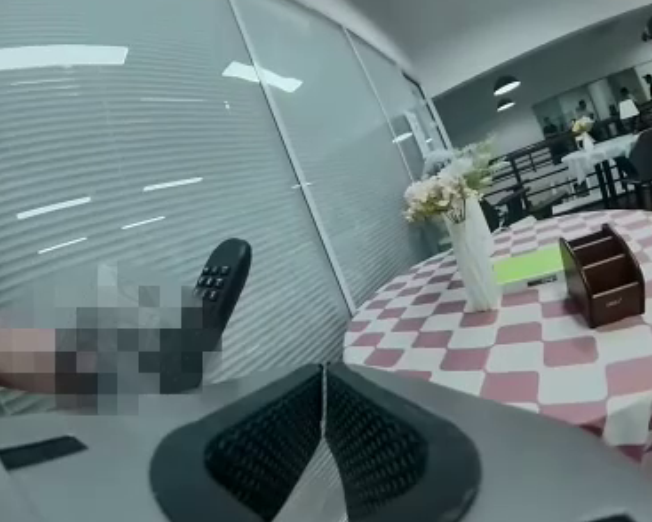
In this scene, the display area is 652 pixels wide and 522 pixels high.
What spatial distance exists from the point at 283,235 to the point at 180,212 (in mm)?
310

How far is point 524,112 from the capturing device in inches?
122.59

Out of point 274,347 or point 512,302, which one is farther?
point 274,347

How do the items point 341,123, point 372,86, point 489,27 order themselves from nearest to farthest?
point 341,123, point 372,86, point 489,27

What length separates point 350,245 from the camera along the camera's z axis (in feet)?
3.429

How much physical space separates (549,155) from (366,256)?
379.5 centimetres

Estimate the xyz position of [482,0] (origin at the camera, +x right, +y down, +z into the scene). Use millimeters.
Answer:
(1962, -3141, 2132)

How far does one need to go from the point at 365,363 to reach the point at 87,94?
87.7 centimetres

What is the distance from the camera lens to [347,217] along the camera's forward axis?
106.8 cm

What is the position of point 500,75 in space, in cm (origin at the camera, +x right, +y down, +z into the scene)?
(266.6, -274.1, 307.3)

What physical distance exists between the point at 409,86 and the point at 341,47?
1.638m

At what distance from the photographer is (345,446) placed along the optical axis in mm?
96

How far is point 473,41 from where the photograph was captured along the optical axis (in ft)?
8.201

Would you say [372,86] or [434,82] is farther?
[434,82]

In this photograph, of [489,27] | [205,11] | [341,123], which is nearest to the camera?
[205,11]

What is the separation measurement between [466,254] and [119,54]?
0.979 meters

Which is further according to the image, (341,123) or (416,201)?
(341,123)

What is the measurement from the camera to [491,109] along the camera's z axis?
131.60 inches

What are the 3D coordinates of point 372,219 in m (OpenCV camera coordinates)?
(0.214, -0.191, 1.219)

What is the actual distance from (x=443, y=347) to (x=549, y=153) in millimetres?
4160

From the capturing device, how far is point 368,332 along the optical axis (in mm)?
718

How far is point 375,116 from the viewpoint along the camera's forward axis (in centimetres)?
155.0

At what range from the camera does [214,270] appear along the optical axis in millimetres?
182
